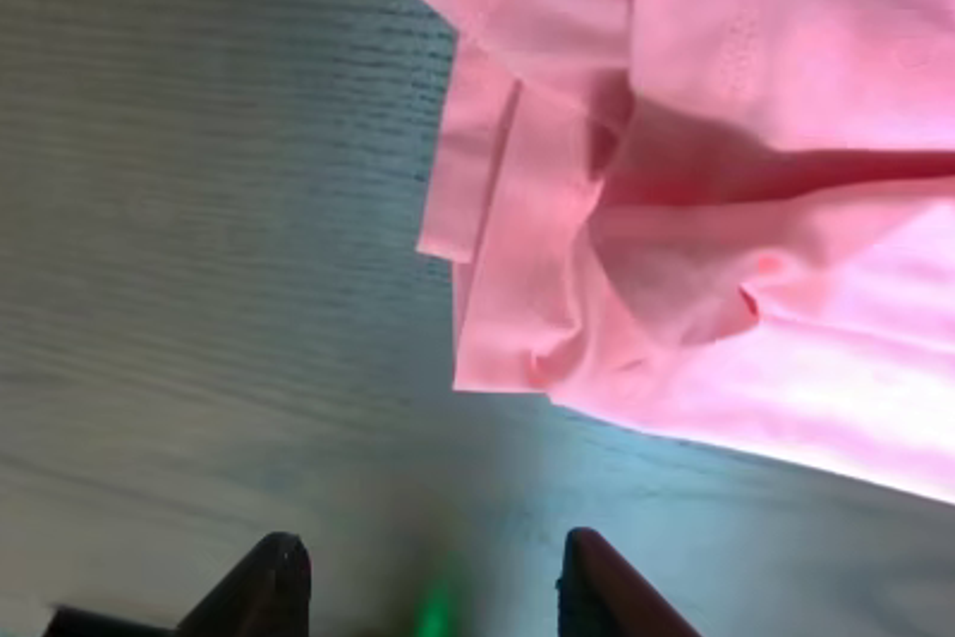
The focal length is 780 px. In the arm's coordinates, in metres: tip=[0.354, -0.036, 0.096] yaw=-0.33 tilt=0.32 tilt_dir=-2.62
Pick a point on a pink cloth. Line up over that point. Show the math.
Pink cloth: at (800, 207)
Where the gripper would land: (509, 167)
Offset right in the image ≈ 0.058 m
Offset up in the image ≈ 0.003 m
Image right, in the arm's axes = (cos(yaw), sin(yaw)) = (cos(-0.33), sin(-0.33)) = (0.946, -0.324)
Image up, in the arm's axes = (-sin(yaw), cos(yaw)) = (0.324, 0.946)
Move = offset right × image right + offset up × image up = 0.058 × (0.946, -0.324) + 0.003 × (0.324, 0.946) = (0.056, -0.016) m
Goal = tip + move = (0.354, -0.036) + (0.056, -0.016) = (0.410, -0.052) m
Distance to move = √(0.056² + (-0.016)²) = 0.058 m
Lined up already (within 0.02 m)? 0.058 ≥ 0.02, so no
